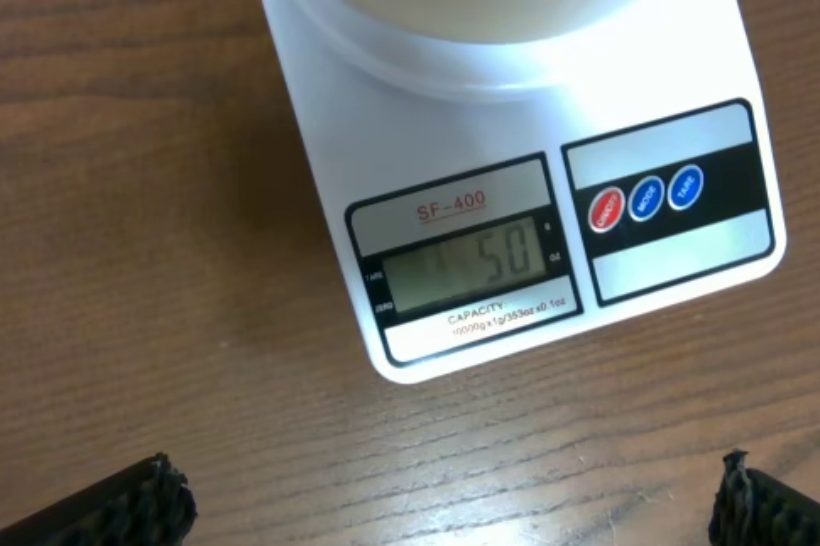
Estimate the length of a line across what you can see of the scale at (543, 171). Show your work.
Physical size ≈ 14.7 cm
Opposite edges: (320, 197), (754, 73)
Apparent size = sqrt((754 - 320)^2 + (197 - 73)^2) = 451 px
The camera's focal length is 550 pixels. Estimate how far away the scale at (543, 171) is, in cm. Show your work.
Distance = focal length * physical size / apparent size = 550 * 14.7 / 451 = 17.9 cm
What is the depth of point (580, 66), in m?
0.175
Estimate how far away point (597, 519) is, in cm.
20.1
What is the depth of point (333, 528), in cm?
19.2
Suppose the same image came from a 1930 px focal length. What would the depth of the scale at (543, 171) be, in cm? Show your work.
Distance = focal length * physical size / apparent size = 1930 * 14.7 / 451 = 62.9 cm
